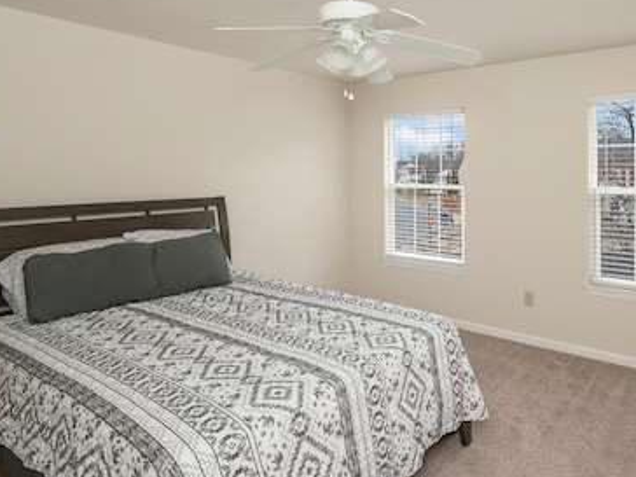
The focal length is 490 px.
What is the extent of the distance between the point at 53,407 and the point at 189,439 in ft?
2.51

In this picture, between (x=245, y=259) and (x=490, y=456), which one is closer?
(x=490, y=456)

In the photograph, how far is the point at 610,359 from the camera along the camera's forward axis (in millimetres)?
3484

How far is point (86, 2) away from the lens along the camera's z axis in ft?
9.57

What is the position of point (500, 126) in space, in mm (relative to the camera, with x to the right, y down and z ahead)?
(1566, -957, 3941)

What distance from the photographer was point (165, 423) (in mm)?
1717

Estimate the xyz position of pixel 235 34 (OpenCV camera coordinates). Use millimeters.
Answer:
(-529, -1377, 3345)

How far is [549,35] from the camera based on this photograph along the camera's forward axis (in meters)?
3.05

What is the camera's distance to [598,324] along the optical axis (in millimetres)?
3535

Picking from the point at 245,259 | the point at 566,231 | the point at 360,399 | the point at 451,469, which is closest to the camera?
the point at 360,399

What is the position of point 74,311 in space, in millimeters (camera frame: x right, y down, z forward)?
(-1258, 376, 2913)

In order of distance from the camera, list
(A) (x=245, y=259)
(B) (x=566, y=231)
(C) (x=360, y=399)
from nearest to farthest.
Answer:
(C) (x=360, y=399), (B) (x=566, y=231), (A) (x=245, y=259)

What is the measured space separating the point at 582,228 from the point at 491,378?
53.0 inches

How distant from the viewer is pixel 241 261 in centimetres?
441

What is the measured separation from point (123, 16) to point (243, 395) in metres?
2.47

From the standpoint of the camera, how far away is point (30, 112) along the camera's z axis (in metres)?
3.26

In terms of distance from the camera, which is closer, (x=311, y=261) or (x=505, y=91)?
(x=505, y=91)

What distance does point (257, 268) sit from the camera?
451 cm

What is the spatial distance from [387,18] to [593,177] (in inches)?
99.3

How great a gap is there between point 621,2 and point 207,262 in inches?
116

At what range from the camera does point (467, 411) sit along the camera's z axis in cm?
253

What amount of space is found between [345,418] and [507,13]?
2.35m

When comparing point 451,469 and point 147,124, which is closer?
point 451,469
